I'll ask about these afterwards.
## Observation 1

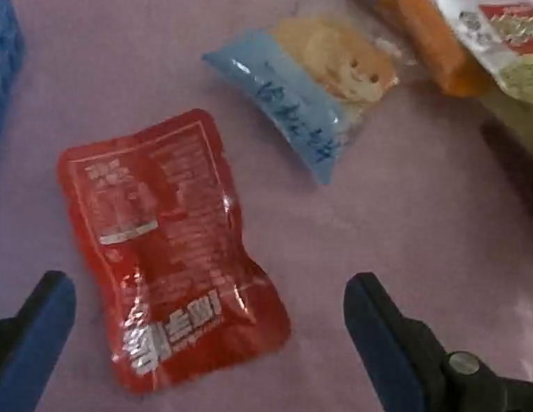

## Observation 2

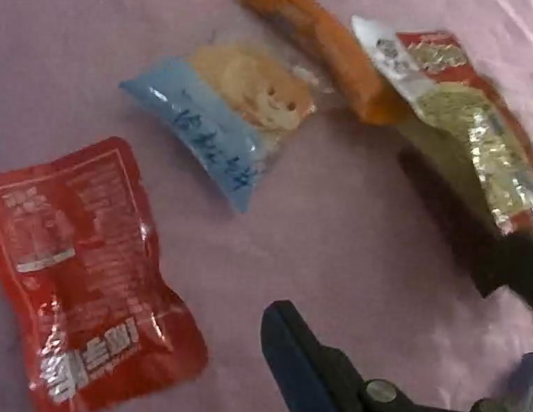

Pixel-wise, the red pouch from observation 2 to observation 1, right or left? right
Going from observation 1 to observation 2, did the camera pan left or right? right
